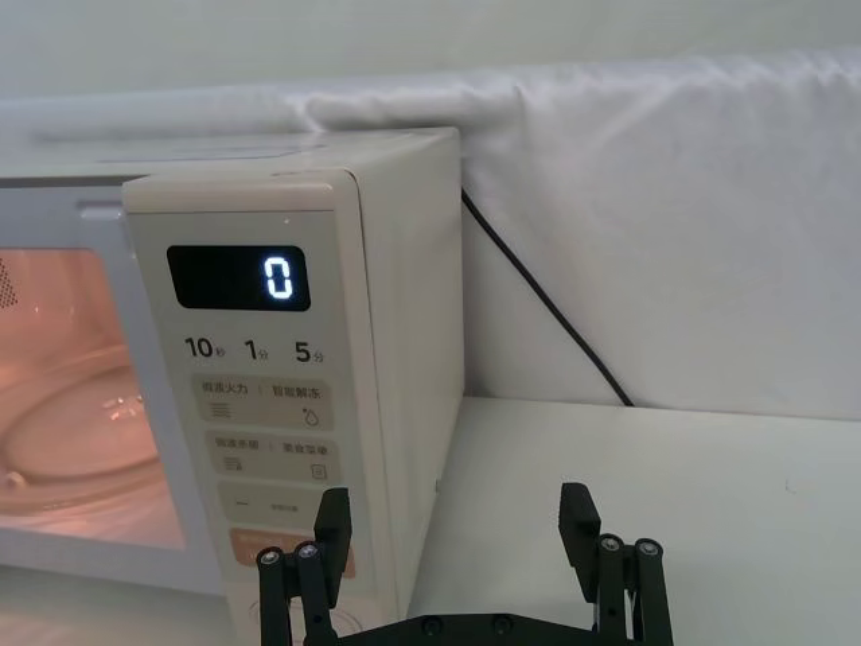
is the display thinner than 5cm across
yes

